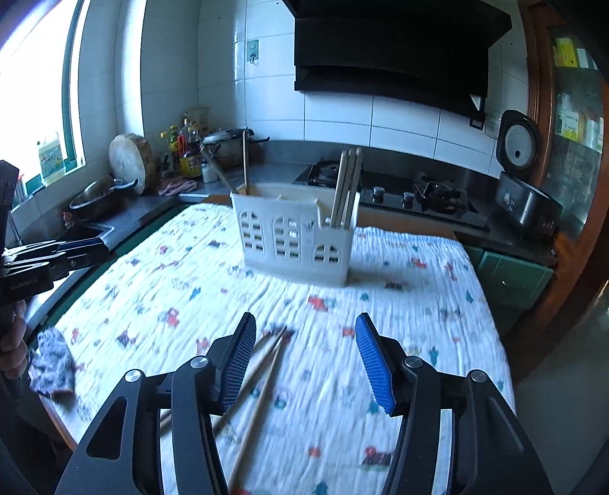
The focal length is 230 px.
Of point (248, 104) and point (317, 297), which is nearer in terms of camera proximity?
point (317, 297)

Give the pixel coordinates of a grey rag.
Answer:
(51, 360)

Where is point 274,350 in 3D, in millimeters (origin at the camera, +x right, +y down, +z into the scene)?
(-37, 115, 280)

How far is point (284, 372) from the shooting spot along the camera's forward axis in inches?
10.08

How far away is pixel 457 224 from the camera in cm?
64.0

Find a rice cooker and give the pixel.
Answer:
(522, 187)

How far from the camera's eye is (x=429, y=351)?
0.270 m

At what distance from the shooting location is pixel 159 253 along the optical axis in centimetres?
46.2

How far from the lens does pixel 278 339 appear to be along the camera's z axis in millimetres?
292

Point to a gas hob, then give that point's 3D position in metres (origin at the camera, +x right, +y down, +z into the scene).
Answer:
[401,198], at (0.349, -0.218, 0.764)

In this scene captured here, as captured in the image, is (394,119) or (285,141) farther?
(285,141)

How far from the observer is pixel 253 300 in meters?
0.354

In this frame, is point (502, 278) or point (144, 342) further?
point (502, 278)

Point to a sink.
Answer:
(91, 225)

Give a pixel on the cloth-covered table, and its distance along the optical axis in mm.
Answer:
(419,305), 346 mm

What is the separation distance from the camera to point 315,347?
0.286 metres

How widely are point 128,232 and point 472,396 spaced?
86.9cm

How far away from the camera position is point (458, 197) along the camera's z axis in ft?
2.437

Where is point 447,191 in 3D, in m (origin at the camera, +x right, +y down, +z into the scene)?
(0.554, -0.261, 0.751)

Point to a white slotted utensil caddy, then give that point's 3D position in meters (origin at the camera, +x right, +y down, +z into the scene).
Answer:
(295, 242), at (-0.012, -0.026, 0.351)

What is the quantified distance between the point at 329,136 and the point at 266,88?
421mm

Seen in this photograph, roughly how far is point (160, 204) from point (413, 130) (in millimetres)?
1137

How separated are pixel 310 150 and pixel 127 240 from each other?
2.984 ft
